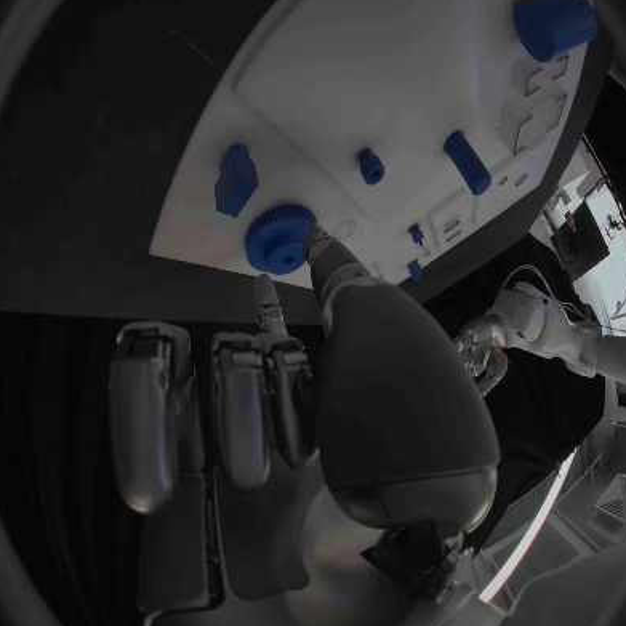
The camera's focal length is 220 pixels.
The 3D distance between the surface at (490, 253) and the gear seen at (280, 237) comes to 26 inches.
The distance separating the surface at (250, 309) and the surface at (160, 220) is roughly 7 inches.
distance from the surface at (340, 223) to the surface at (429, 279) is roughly 15 inches
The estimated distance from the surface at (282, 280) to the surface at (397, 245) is 6 inches.
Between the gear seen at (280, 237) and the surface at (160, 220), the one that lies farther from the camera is the gear seen at (280, 237).
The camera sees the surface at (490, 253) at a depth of 20 inches.
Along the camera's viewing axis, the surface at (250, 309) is 11 inches out.
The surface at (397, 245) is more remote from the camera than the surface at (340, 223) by 3 inches.
